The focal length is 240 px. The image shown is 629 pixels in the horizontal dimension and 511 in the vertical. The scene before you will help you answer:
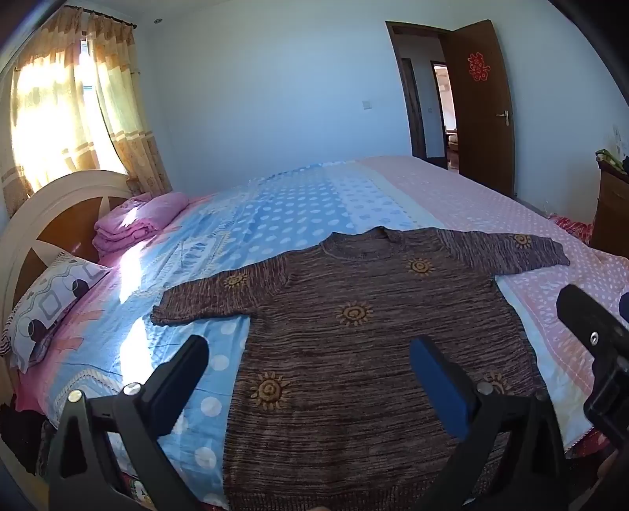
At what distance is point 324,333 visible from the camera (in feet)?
1.079

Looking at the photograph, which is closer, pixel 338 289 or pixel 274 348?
pixel 274 348

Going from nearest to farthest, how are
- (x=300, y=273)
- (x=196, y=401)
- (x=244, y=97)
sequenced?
(x=196, y=401) < (x=300, y=273) < (x=244, y=97)

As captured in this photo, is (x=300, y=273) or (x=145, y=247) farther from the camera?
(x=145, y=247)

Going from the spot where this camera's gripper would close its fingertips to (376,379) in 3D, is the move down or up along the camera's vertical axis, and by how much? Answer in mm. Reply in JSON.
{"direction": "down", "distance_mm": 97}

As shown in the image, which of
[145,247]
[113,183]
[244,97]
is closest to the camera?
[145,247]

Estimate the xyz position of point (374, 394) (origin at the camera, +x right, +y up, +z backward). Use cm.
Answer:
(7.8, -14.5, -24.3)

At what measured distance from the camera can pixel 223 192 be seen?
1.484 m

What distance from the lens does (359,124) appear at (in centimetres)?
209.6

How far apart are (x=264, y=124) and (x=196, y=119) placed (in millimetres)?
747

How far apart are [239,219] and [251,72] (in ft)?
6.625

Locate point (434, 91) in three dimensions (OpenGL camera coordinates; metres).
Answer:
(2.310, 3.199, -3.005)

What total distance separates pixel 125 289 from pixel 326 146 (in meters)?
2.216

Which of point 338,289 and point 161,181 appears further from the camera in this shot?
point 161,181

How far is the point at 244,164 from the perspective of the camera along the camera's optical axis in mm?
2274

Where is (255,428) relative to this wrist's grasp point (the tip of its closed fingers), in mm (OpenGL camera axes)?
(-61, -154, -104)

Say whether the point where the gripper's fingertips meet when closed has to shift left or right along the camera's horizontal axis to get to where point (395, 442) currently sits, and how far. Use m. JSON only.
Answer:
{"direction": "right", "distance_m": 0.094}

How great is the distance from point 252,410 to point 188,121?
106.57 inches

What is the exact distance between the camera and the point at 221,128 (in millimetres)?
2055

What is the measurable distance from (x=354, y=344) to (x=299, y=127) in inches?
92.76

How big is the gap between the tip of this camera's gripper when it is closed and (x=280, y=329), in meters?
0.237

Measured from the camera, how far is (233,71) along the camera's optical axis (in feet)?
5.707

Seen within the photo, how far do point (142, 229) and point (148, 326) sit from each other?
839 mm

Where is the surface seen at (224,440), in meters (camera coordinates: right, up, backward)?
(-0.100, -0.207, -0.223)

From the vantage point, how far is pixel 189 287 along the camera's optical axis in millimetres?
511

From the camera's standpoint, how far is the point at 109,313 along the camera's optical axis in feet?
1.566

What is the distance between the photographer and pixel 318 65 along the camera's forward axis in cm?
175.8
